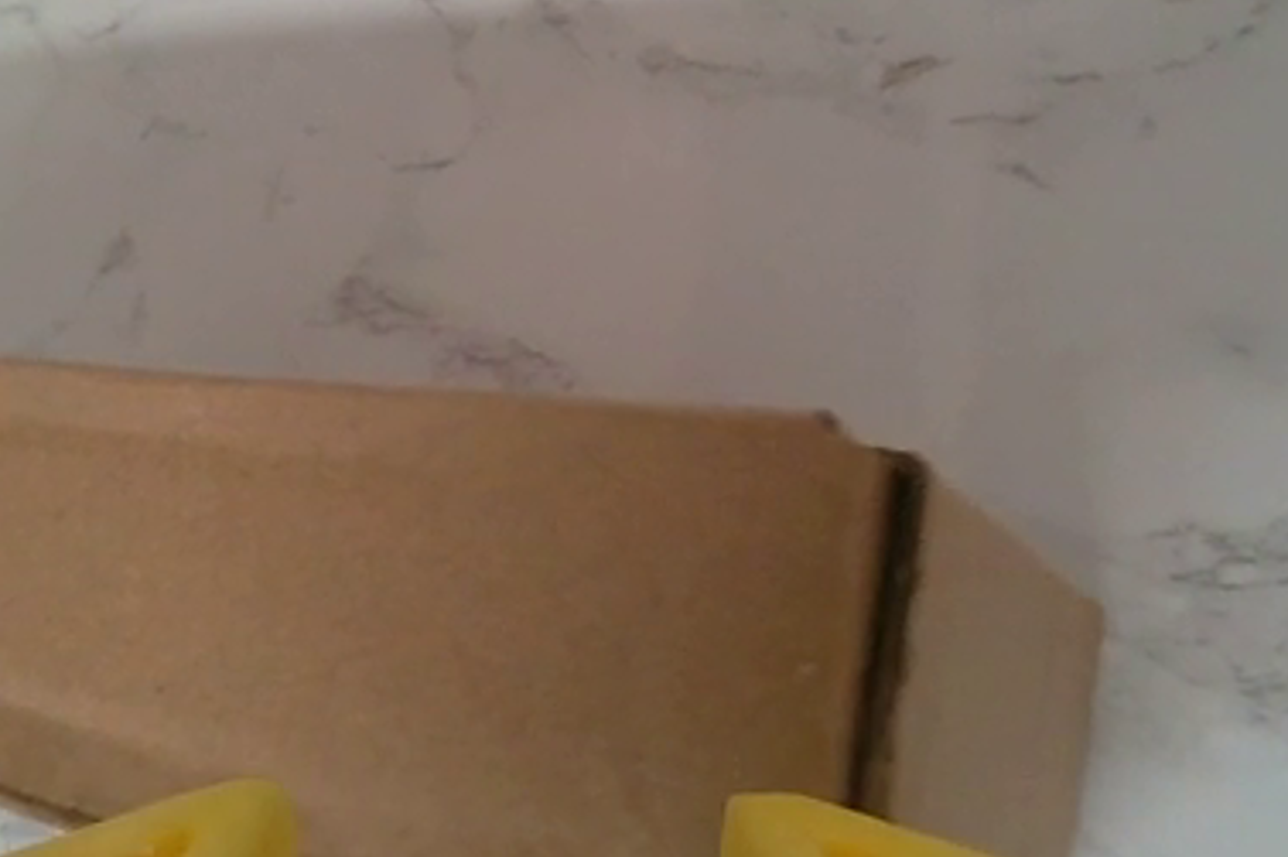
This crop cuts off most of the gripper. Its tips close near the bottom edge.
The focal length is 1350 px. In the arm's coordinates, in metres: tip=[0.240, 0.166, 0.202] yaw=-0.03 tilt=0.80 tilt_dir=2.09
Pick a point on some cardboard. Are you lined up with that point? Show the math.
Cardboard: pixel (514, 633)
Spot straight below the gripper: (684, 807)
Gap right in the picture ~ -0.017 m
Gap up in the picture ~ 0.015 m
Picture right, in the arm's axes = (cos(yaw), sin(yaw)) = (cos(-0.03), sin(-0.03)) = (1.000, -0.030)
Picture up, in the arm's axes = (-sin(yaw), cos(yaw)) = (0.030, 1.000)
Move = gap right * picture right + gap up * picture up = -0.017 * (1.000, -0.030) + 0.015 * (0.030, 1.000) = (-0.017, 0.016) m
New position = tip + move = (0.240, 0.166) + (-0.017, 0.016) = (0.223, 0.182) m
Distance to move = sqrt((-0.017)**2 + 0.016**2) = 0.023 m
Lined up (within 0.02 m)? 0.023 >= 0.02, so no
